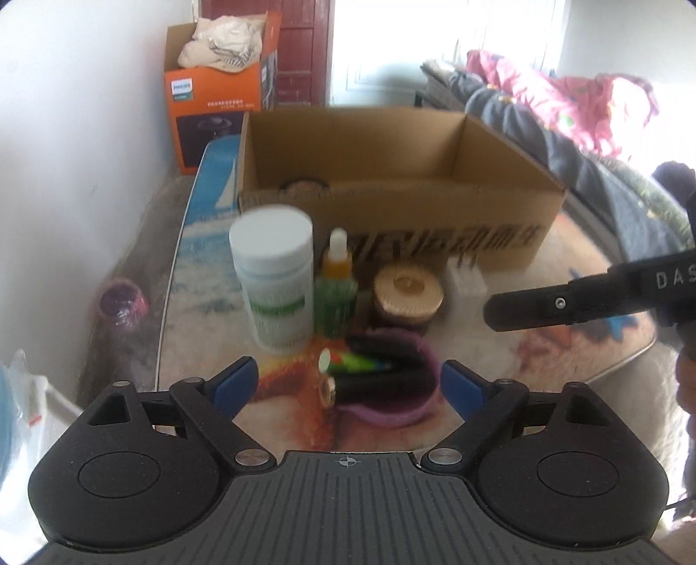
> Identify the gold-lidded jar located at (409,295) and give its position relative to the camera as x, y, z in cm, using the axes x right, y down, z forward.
[4.5, 0.6, 24.5]
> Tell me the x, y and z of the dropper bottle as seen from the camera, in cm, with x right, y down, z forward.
[-1.1, 0.0, 22.4]
